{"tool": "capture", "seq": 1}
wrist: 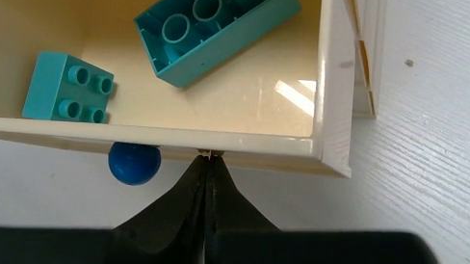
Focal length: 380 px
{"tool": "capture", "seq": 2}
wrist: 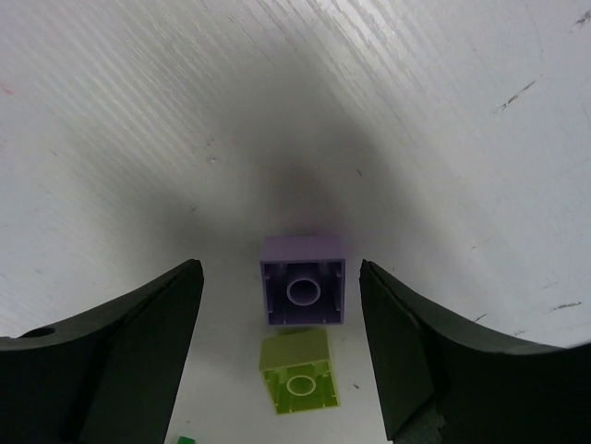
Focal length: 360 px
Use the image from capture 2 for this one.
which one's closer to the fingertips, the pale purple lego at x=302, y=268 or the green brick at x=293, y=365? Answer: The pale purple lego.
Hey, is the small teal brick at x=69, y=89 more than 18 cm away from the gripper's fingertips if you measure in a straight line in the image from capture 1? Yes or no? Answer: No.
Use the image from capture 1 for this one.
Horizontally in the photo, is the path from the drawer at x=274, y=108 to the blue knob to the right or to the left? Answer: Left.
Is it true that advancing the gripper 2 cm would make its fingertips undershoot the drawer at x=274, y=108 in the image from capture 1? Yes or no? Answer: Yes.
